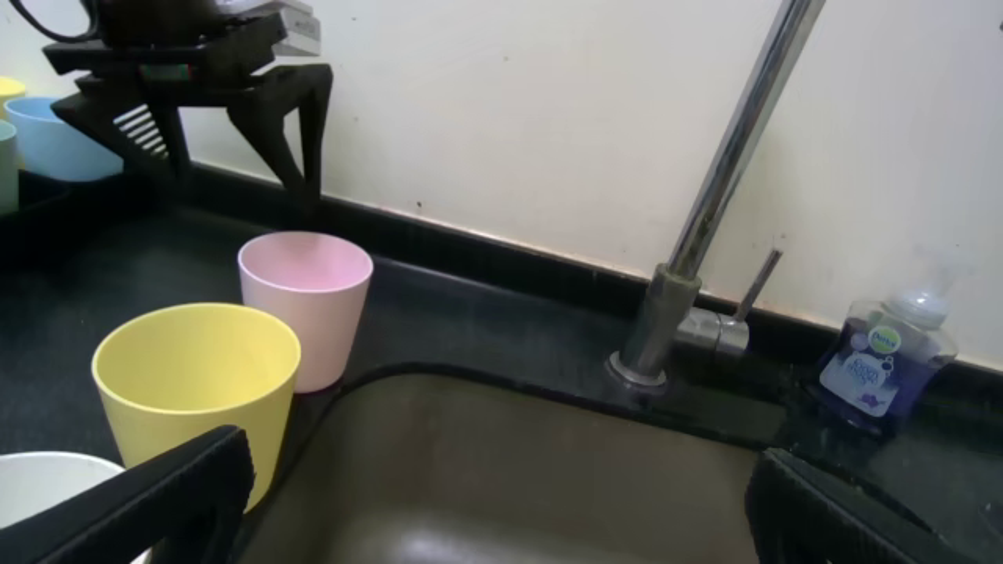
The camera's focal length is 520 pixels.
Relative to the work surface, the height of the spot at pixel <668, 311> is 7.1 cm.
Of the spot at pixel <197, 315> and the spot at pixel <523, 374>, the spot at pixel <523, 374> is lower.
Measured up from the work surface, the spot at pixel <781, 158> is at 17.9 cm.
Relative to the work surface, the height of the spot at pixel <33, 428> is 0.0 cm.
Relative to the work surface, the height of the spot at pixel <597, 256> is 5.2 cm.
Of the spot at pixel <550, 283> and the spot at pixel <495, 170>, the spot at pixel <550, 283> is lower.
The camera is 24.1 cm above the work surface.
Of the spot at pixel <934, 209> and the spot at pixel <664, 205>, the spot at pixel <664, 205> is lower.
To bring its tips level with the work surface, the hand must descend 16.8 cm.
